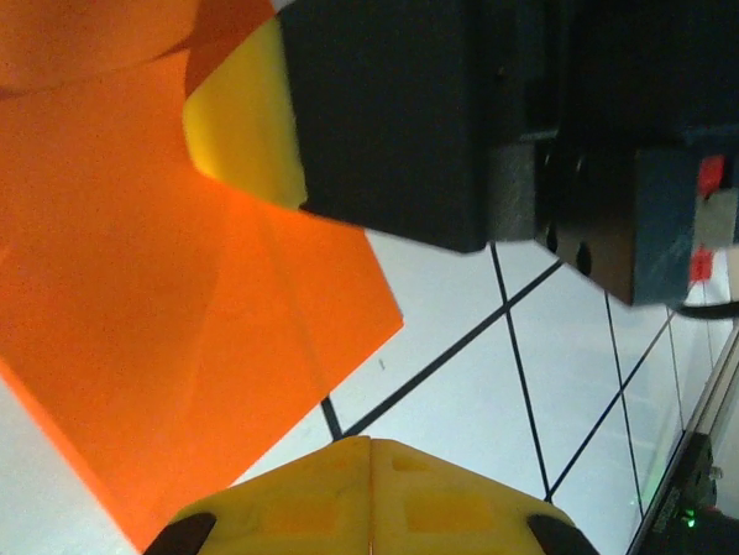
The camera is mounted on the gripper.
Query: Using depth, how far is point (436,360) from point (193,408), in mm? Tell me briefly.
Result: The vector from point (436,360) to point (193,408) has a length of 91 mm.
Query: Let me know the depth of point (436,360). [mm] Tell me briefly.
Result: Point (436,360) lies at roughly 178 mm from the camera.
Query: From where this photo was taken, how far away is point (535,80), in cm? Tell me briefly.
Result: The distance between the lens and point (535,80) is 8.9 cm.
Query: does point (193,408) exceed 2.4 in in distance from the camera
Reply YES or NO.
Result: YES
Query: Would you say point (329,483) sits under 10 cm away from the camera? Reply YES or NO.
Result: YES
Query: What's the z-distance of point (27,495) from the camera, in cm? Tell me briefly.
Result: The distance between the lens and point (27,495) is 9.2 cm.
